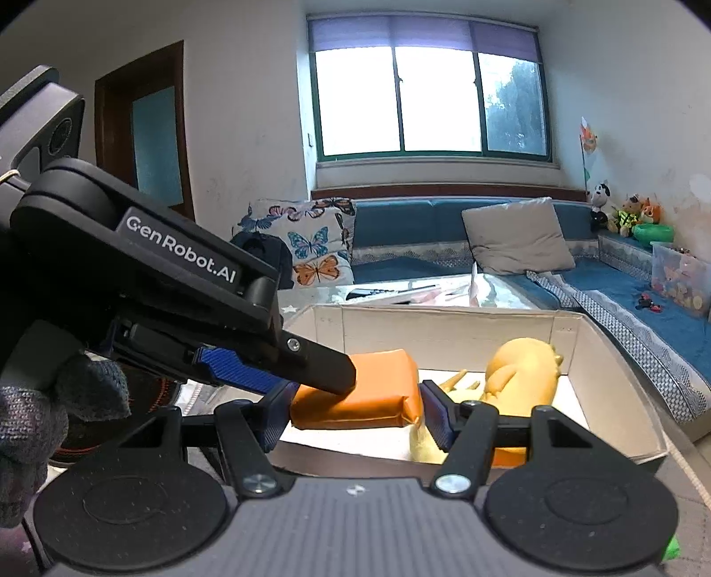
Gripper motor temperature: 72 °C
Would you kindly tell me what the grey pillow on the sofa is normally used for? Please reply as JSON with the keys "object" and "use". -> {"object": "grey pillow", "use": "supporting the back or head while sitting or resting"}
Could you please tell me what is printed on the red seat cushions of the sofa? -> The sofa's seat cushions are actually blue, not red.
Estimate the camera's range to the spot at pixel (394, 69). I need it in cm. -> 216.0
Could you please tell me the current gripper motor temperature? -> It is 72 °C.
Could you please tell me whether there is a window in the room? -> Yes, there is a window in the back wall.
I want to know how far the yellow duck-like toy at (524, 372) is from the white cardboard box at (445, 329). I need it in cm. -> 14.7
